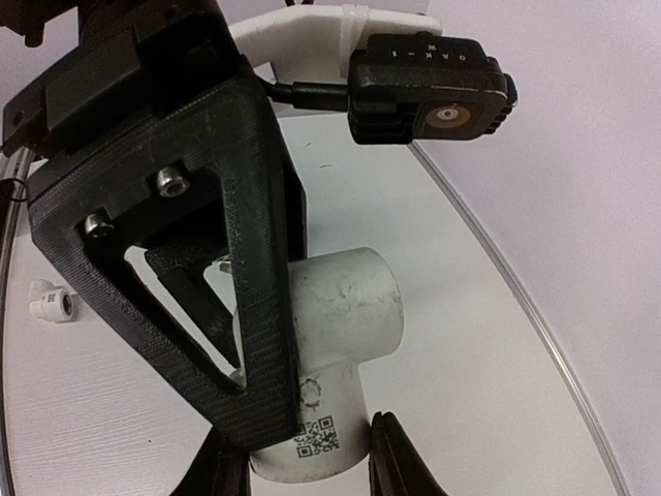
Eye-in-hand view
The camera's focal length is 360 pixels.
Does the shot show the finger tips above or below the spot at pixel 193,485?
The finger tips appear above the spot at pixel 193,485 in the shot.
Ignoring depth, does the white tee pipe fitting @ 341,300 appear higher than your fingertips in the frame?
Yes.
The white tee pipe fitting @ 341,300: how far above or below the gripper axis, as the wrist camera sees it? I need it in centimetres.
Estimate: 3.9 cm up.
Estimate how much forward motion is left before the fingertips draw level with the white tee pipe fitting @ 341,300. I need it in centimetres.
I'd say 1.0 cm.
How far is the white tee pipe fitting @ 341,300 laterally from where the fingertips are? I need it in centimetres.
My estimate is 0.2 cm to the right.
